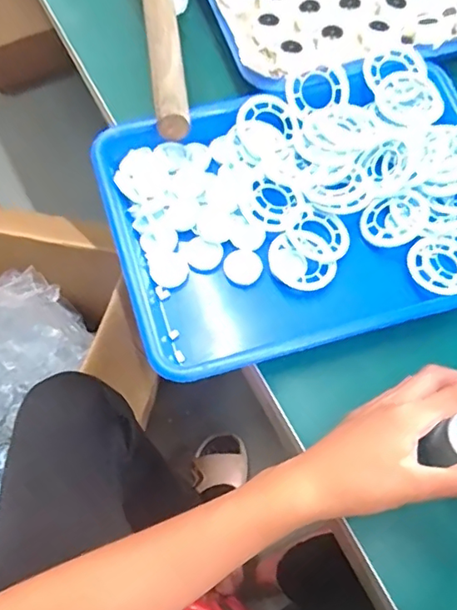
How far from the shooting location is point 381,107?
1.777 feet

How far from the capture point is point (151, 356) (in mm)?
410

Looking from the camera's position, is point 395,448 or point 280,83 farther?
point 280,83

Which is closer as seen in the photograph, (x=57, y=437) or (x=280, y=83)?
(x=280, y=83)

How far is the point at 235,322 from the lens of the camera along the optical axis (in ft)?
1.51

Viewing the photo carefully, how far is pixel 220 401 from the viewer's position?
115.9cm

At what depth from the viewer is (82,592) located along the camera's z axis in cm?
33.0

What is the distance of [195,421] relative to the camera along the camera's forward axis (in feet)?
3.81

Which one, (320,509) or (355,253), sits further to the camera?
(355,253)

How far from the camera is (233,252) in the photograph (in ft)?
1.59

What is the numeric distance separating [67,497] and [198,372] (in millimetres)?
364

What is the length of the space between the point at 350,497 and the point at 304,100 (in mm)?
369

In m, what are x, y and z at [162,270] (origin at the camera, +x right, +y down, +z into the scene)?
(-0.056, -0.024, 0.484)

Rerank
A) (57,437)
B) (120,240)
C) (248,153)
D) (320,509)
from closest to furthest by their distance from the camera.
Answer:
(320,509) < (120,240) < (248,153) < (57,437)

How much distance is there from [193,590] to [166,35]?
1.522ft

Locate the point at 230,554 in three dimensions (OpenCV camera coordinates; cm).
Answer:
(0.1, 17.1, 34.5)

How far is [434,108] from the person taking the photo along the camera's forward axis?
541mm

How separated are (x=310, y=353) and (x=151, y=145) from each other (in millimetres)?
244

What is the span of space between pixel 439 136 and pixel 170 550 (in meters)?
0.42

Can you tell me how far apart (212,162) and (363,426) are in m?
0.29

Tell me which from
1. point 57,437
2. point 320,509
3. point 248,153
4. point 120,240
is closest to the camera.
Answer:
point 320,509

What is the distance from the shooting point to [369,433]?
352mm

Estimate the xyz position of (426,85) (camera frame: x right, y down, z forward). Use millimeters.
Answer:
(183, -192, 550)
